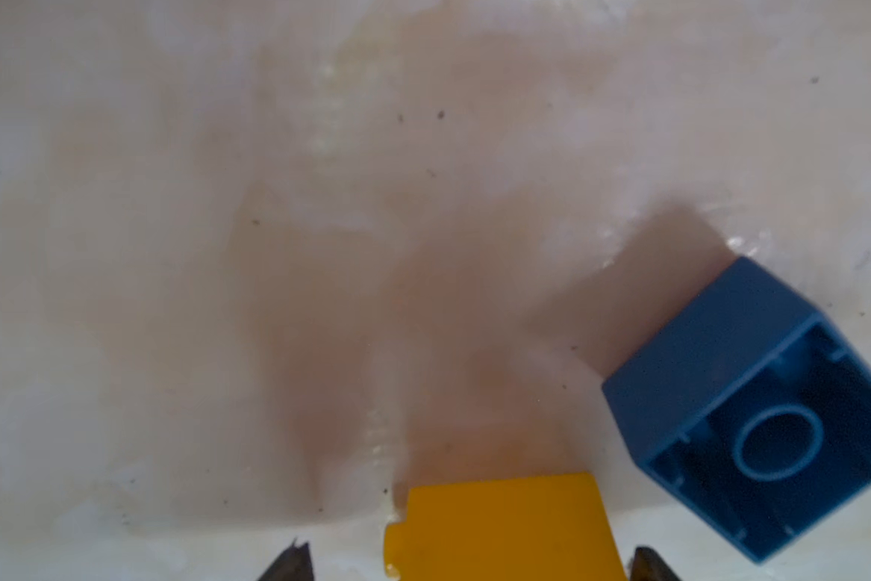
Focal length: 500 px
Compared with the left side of the image, does the right side show more or less of the blue brick at [763, 404]?
more
Which way must the camera pan, left or right, for the blue brick at [763, 404] to leave the frame without ever passing the middle?
left
